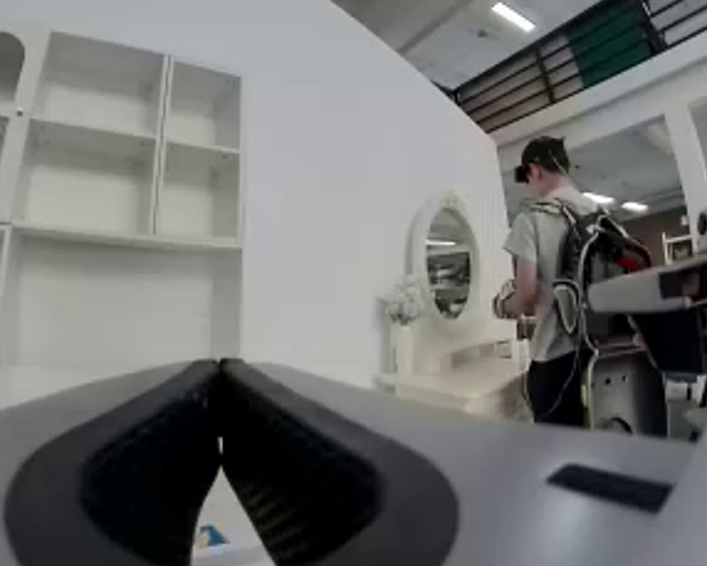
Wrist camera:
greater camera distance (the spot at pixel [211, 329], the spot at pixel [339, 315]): The spot at pixel [339, 315]
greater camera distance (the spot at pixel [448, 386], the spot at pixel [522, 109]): The spot at pixel [522, 109]
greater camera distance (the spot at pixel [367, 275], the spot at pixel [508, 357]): The spot at pixel [508, 357]
